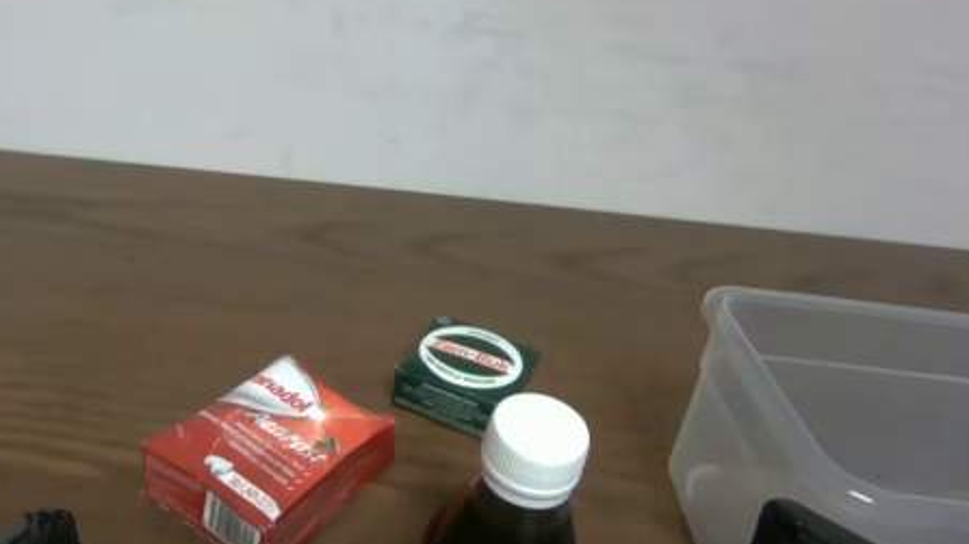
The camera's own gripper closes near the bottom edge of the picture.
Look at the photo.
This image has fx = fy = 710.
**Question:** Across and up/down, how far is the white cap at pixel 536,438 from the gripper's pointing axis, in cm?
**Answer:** right: 4.0cm and down: 5.6cm

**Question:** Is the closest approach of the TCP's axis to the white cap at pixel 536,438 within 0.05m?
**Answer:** no

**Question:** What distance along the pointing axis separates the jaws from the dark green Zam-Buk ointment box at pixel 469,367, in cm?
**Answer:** 24.5cm

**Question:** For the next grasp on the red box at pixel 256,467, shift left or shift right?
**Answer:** left

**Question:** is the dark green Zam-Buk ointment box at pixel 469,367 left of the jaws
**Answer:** no

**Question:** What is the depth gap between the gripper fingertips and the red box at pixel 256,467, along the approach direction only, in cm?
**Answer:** 15.1cm

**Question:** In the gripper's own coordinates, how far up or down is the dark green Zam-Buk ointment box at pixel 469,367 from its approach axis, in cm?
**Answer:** down: 12.7cm

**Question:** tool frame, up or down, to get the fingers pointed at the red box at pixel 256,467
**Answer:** down

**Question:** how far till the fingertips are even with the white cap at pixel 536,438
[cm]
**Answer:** 9.4cm

